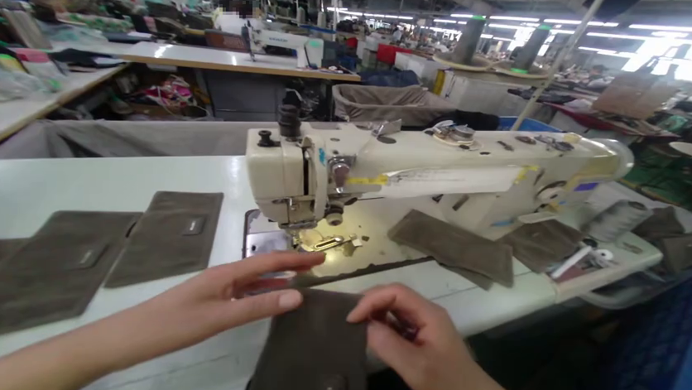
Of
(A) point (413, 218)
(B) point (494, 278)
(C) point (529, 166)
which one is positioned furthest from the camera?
(A) point (413, 218)

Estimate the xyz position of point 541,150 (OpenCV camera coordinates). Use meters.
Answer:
(0.260, -0.078, 0.295)

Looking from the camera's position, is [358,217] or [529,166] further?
[358,217]

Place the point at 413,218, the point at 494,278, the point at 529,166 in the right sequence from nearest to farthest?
the point at 529,166
the point at 494,278
the point at 413,218

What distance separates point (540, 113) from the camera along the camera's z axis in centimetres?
248.9

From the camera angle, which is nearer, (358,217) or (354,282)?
(354,282)

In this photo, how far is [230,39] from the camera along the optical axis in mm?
2275

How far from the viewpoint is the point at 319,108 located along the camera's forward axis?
195.7cm

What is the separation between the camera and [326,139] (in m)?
0.257

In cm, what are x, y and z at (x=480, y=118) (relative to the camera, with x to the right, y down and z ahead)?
(68.3, -51.6, 117.4)

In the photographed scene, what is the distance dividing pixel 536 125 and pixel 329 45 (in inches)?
58.41

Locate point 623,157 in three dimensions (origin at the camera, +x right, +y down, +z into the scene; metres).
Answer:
(0.481, -0.084, 0.357)

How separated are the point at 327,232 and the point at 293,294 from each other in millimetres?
209

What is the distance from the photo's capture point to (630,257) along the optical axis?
1.332 ft

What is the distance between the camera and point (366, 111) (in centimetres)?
124.6

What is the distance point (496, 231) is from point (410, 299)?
301mm

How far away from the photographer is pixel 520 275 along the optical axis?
35.4 cm

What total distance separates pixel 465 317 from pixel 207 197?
0.444m

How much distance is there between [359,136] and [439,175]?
4.20 inches

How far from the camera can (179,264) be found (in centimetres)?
35.6

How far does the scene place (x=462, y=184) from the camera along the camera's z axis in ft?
0.986

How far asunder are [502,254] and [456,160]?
0.242 metres

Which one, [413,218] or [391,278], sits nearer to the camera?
[391,278]
